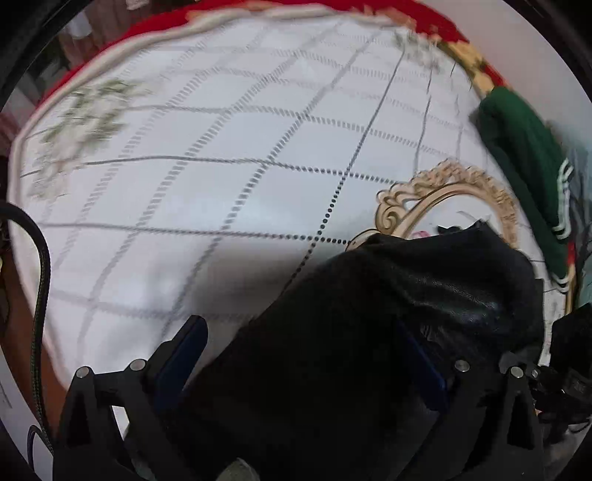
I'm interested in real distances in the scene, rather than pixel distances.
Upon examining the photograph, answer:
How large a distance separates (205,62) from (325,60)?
0.126 m

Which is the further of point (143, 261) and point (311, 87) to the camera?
point (311, 87)

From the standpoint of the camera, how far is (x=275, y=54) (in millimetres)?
171

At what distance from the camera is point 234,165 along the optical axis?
0.137 m

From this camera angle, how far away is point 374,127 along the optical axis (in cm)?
17.5

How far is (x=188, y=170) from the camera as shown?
12.8cm

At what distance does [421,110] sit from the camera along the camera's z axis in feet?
0.678

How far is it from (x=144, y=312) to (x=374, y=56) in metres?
0.364

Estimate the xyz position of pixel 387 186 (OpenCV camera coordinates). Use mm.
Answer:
(66, -45, 166)

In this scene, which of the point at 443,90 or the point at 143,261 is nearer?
the point at 143,261

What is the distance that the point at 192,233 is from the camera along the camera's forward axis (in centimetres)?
12.2

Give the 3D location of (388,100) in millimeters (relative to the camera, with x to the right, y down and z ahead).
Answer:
(91, -151, 192)

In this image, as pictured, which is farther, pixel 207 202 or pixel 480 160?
pixel 480 160

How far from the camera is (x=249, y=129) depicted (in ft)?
0.475

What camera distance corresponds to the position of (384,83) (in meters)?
0.199

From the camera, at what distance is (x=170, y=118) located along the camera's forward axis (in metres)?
0.135

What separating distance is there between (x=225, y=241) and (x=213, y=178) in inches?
1.65

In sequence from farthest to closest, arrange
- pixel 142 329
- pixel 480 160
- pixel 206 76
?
pixel 480 160 > pixel 206 76 > pixel 142 329

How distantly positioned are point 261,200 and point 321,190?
0.135 feet

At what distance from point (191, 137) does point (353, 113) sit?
137mm

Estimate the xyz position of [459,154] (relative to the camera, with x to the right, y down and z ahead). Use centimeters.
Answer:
(18.9, -10.7, 20.8)

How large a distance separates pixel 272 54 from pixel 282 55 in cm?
1.0

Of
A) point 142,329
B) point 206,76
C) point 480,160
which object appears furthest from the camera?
point 480,160
